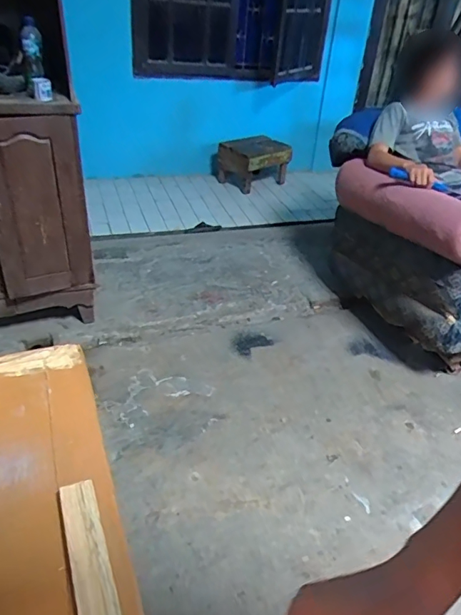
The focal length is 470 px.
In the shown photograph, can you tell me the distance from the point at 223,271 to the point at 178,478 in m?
1.256

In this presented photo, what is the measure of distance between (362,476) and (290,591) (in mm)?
444

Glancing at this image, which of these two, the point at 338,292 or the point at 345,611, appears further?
the point at 338,292

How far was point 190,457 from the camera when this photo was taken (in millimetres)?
1472

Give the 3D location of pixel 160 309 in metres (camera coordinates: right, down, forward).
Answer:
(-0.320, 0.011, 2.135)

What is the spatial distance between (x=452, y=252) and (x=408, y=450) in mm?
662

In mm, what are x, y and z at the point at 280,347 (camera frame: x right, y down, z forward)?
(209, 170, 1975)

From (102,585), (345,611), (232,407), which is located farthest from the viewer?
(232,407)

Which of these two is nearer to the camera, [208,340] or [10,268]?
[10,268]

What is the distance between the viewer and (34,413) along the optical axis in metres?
0.532

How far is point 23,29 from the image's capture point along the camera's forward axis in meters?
1.398

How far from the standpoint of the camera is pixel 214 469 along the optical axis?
1.433 meters

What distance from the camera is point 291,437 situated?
1.562 metres

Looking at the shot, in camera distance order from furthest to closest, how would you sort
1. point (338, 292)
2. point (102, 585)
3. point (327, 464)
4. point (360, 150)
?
point (338, 292)
point (360, 150)
point (327, 464)
point (102, 585)

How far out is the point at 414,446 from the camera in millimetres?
1561

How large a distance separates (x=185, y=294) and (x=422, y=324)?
3.464ft

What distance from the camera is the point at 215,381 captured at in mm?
1792

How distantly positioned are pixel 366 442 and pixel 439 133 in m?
1.306

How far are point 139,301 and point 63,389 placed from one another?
1.617 metres

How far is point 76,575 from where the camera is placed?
37.7 centimetres

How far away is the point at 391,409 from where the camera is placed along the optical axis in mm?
1697

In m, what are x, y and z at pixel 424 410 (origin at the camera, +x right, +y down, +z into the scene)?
(0.704, 0.375, 1.705)

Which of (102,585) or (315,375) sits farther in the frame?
(315,375)
